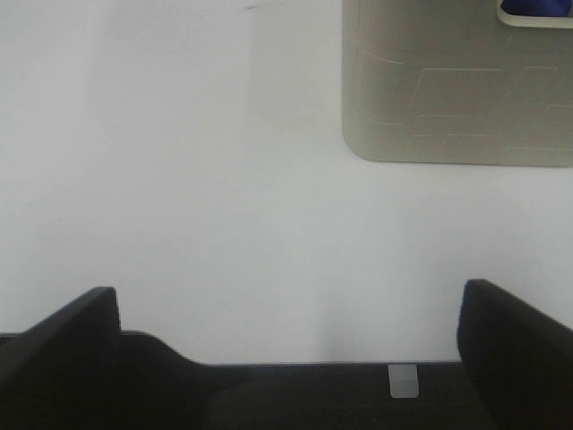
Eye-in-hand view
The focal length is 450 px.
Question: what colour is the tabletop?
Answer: white, slightly greyish

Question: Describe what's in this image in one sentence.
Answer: A wrist or gripper camera view of a plain white surface with part of a beige plastic bin at the top right and dark gripper fingers at the bottom corners.

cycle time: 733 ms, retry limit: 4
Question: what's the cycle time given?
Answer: 733 ms

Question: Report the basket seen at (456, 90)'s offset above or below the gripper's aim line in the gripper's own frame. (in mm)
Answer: The vertical component of the basket seen at (456, 90)'s offset from the gripper axis, in the wrist image, is 40 millimetres up.

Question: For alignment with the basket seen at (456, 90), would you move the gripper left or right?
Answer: To center on the basket seen at (456, 90), the arm must translate right.

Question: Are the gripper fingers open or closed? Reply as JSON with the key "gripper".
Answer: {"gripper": "open"}

